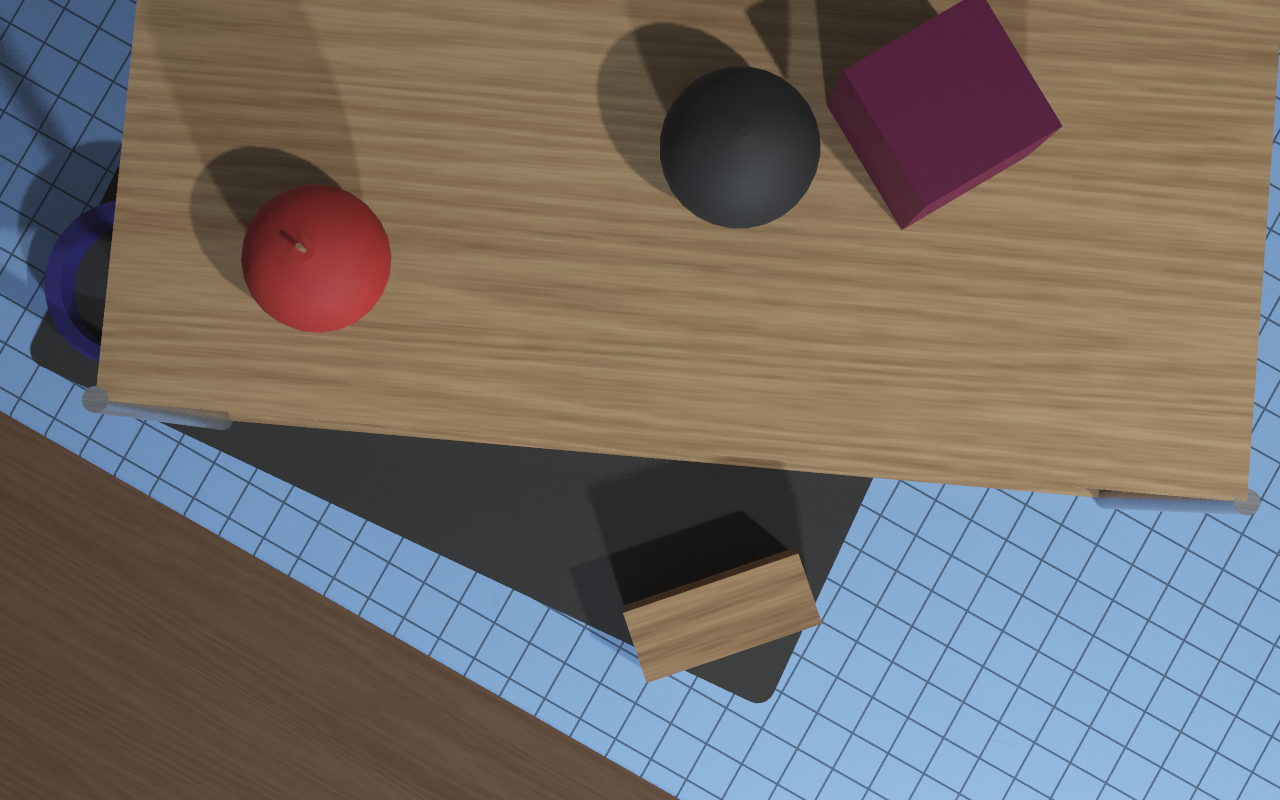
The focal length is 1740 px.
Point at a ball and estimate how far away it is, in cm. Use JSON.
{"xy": [739, 147], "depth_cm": 69.1}
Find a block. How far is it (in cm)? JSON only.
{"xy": [721, 615], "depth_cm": 91.9}
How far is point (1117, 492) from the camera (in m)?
0.94
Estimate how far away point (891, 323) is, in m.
0.75
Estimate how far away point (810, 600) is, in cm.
91.9
